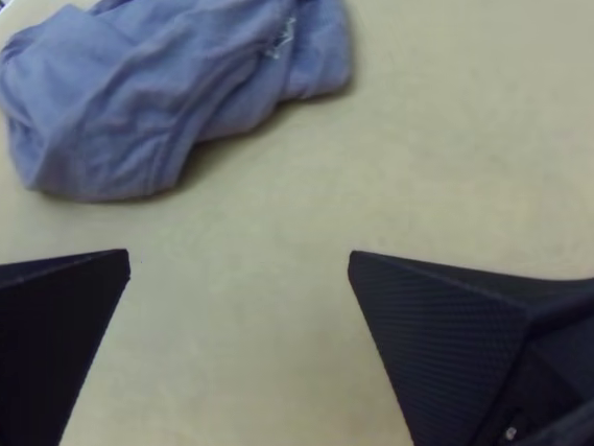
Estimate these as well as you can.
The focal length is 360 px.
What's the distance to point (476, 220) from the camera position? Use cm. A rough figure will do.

18cm

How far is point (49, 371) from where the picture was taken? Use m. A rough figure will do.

0.06m

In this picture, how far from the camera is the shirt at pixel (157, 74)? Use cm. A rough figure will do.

19cm

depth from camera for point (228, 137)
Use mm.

223mm

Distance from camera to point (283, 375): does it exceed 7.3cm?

yes

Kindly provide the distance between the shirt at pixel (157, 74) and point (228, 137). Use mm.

61mm

